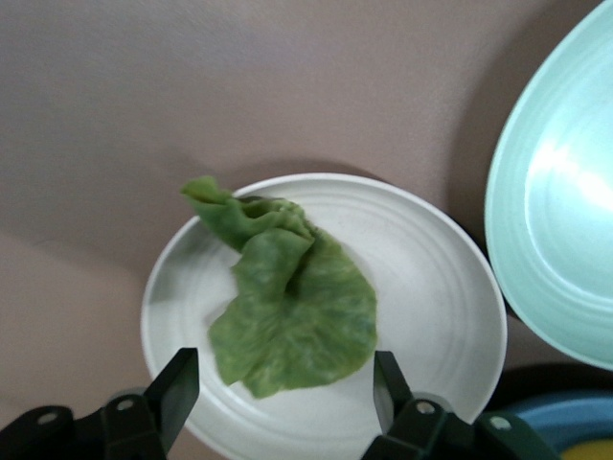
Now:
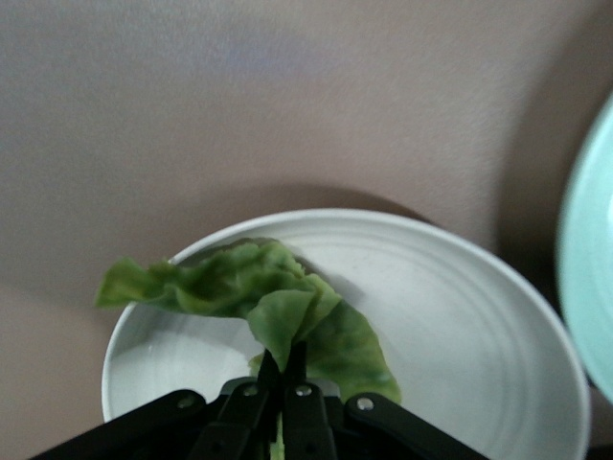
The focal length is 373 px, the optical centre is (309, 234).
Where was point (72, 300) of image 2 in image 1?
[113, 248]
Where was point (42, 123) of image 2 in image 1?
[99, 104]
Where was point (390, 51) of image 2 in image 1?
[370, 59]
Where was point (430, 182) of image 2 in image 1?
[398, 158]
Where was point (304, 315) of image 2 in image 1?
[301, 256]
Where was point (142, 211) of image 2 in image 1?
[175, 176]
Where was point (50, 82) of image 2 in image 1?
[108, 73]
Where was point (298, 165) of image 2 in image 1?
[299, 143]
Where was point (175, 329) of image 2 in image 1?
[199, 269]
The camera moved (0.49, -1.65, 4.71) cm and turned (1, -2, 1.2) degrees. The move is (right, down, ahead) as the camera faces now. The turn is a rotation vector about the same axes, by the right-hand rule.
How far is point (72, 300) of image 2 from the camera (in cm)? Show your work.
Match in image 1: (113, 248)
Lens distortion: small
With the camera's turn undone = (113, 248) rotated by (-1, 2, -1.2) degrees = (130, 258)
Disparity in x = 130 - 72 = 58 px
Pixels from centre = 130 - 309 = -179 px
Depth = (focal length * move right - pixels from centre * move ahead) / disparity = (373 * 0.49 - (-179) * 4.71) / 58 = (182.77 - (-843.09)) / 58 = 1025.86 / 58 = 17.7 cm
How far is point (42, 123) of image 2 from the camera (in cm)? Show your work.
Match in image 1: (99, 104)
Lens distortion: small
With the camera's turn undone = (99, 104) rotated by (-1, 2, -1.2) degrees = (114, 118)
Disparity in x = 114 - 42 = 72 px
Pixels from centre = 114 - 309 = -195 px
Depth = (focal length * move right - pixels from centre * move ahead) / disparity = (373 * 0.49 - (-195) * 4.71) / 72 = (182.77 - (-918.45)) / 72 = 1101.22 / 72 = 15.3 cm
